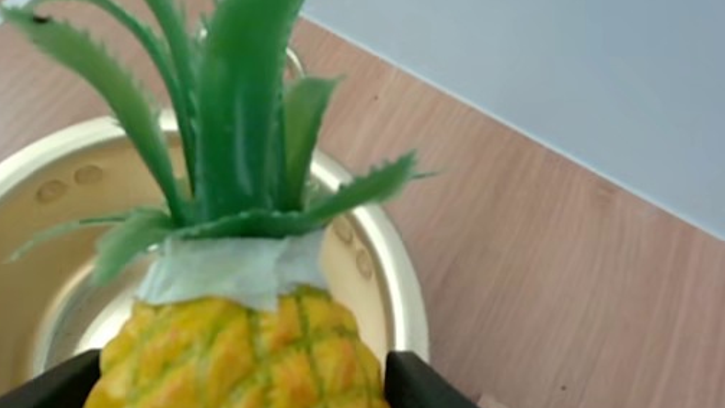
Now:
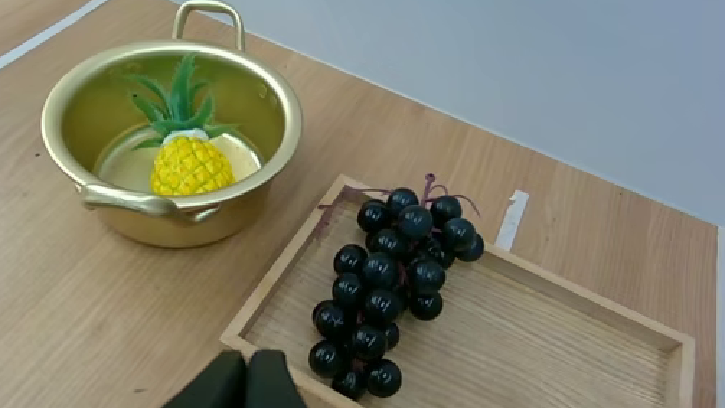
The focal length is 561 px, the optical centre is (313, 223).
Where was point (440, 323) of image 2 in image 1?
out of view
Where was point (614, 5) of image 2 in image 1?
out of view
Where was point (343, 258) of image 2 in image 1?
out of view
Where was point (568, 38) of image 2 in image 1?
out of view
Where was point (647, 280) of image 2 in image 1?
out of view
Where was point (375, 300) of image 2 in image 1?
out of view
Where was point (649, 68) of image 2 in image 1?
out of view
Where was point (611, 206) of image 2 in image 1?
out of view
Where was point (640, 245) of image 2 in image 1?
out of view
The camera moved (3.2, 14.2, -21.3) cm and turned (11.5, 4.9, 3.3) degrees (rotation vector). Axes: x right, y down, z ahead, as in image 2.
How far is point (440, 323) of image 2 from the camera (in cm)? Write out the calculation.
Match in image 1: out of view, so can't triangulate
Estimated depth: about 36.3 cm
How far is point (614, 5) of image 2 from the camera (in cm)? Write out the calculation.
Match in image 1: out of view, so can't triangulate
Estimated depth: about 39.1 cm
